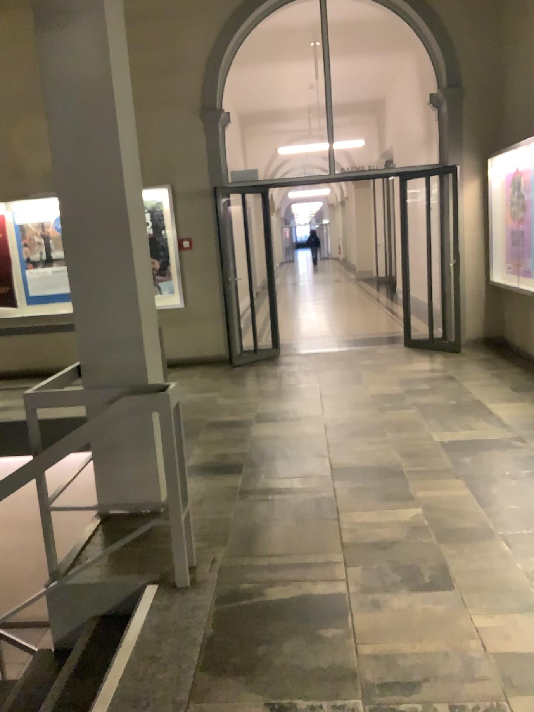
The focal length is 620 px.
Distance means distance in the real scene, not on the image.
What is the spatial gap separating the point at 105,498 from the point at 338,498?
1328mm

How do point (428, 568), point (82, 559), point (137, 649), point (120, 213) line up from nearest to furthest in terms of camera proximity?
point (137, 649) < point (428, 568) < point (82, 559) < point (120, 213)

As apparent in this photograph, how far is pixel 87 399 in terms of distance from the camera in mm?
2856

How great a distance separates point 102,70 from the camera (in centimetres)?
320

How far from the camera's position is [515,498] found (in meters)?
3.42

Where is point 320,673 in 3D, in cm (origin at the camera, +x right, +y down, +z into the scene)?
(19, 111, 219)

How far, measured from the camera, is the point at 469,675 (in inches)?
83.3

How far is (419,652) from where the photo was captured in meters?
2.25

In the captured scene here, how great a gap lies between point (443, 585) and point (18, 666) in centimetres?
201

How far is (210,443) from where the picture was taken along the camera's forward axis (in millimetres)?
4648

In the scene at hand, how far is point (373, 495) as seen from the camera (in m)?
3.59

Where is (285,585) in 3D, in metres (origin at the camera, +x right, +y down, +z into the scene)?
(0.08, 1.01, 2.74)

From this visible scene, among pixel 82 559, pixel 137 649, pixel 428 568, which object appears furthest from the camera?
pixel 82 559

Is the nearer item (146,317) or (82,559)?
(82,559)

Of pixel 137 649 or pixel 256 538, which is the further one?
pixel 256 538

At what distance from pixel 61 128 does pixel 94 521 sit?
2.11 m

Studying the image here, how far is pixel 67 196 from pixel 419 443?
2806 mm

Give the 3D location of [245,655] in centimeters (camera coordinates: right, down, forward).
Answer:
(-8, 111, 231)

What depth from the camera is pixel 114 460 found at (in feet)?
11.5

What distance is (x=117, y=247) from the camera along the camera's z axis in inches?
133

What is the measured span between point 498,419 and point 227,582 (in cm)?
279

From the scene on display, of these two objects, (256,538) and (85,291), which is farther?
(85,291)

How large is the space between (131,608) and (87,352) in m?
1.37
